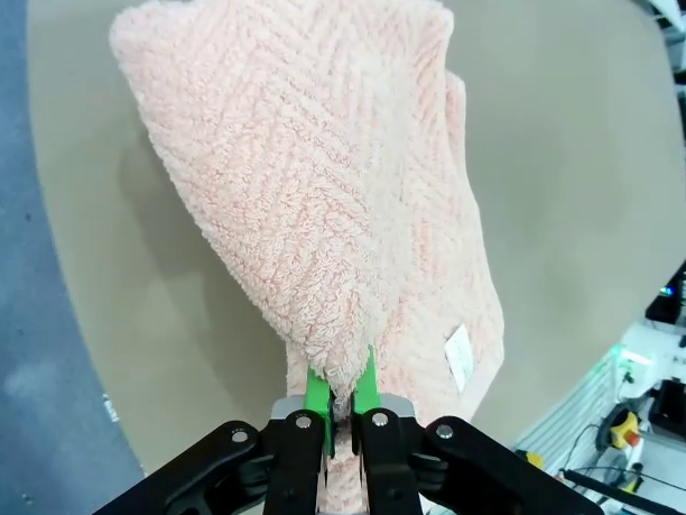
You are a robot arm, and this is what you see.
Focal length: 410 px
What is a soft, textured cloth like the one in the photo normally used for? Drying or wiping things
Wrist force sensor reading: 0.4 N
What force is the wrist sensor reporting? 0.4 N
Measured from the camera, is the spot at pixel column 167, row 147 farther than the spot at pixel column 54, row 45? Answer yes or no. No
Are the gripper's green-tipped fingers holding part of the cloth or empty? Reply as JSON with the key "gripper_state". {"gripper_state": "holding part of the cloth"}
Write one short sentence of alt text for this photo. A black gripper with green tips pinches a fluffy pale pink cloth above a beige surface.
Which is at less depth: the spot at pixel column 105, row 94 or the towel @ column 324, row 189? The towel @ column 324, row 189
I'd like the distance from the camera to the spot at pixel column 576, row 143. About 41.3 cm
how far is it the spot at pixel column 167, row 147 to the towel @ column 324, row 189 About 5.3 cm
